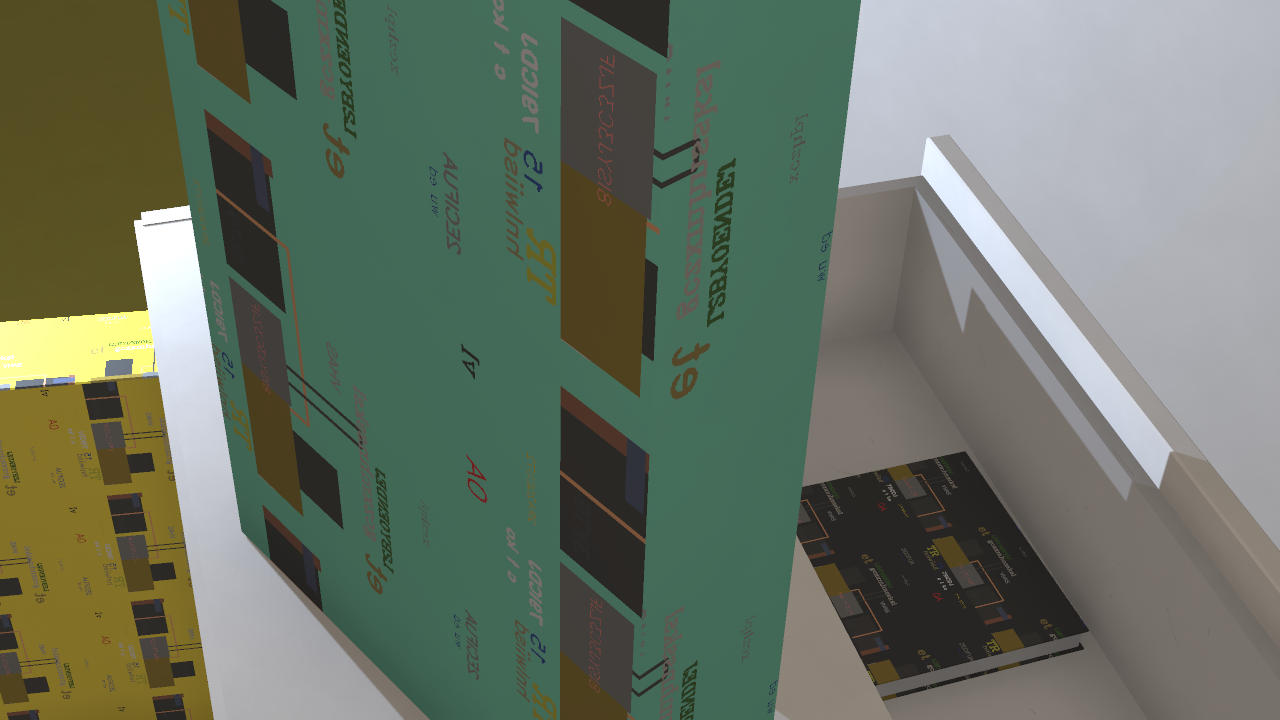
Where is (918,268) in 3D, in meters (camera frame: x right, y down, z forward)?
(0.138, -0.045, 0.887)

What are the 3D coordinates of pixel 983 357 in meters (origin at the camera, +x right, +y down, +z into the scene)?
(0.159, -0.001, 0.832)

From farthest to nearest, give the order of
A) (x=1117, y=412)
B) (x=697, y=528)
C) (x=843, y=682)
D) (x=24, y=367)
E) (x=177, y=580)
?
(x=177, y=580) > (x=24, y=367) > (x=1117, y=412) > (x=843, y=682) > (x=697, y=528)

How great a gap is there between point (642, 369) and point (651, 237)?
0.118ft

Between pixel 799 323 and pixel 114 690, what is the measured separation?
70.4 centimetres

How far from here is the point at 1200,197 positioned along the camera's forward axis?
3.463 feet

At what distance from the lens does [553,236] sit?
1.297 ft

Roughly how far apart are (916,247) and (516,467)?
46.8cm

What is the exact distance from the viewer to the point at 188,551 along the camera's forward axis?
62.9 centimetres

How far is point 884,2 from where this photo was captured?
117.2 cm

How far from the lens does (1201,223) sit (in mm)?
1063

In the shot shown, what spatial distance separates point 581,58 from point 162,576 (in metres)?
0.670

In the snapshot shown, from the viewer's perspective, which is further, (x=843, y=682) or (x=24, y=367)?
(x=24, y=367)

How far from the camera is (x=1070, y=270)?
1.155 metres

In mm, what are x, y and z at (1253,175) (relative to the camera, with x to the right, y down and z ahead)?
(349, -105, 1022)

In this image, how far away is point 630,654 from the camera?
45.1cm

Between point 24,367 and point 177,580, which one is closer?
point 24,367

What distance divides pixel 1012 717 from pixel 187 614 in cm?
46.7

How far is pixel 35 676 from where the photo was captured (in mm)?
990

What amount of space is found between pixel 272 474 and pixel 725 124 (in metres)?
0.280

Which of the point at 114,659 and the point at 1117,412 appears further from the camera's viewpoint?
the point at 114,659

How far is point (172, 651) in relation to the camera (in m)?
0.996

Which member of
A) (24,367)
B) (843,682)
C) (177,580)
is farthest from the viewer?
(177,580)
